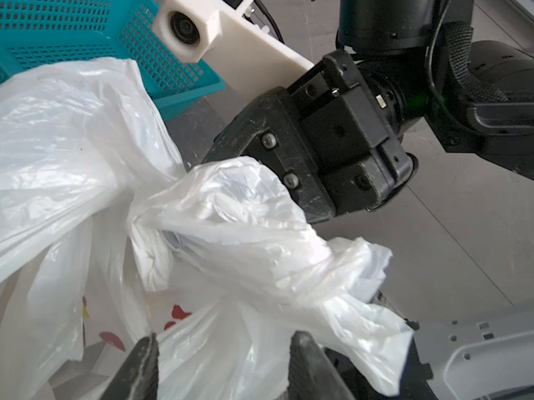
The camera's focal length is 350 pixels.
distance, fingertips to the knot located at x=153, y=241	5 centimeters
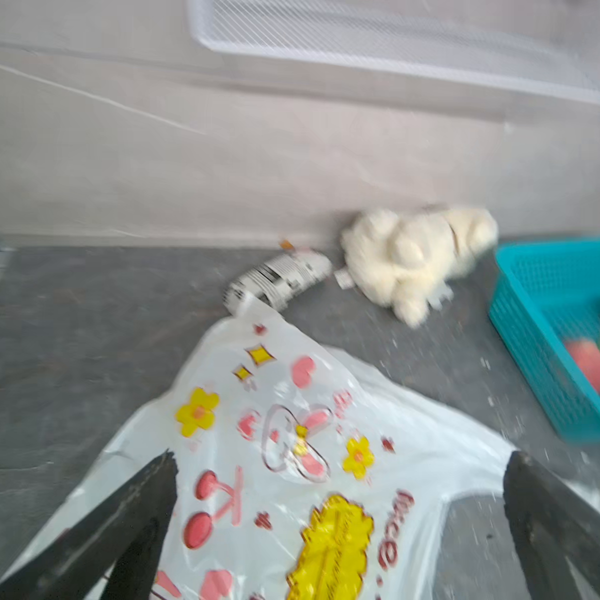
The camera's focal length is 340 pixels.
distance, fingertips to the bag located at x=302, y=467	24 centimeters
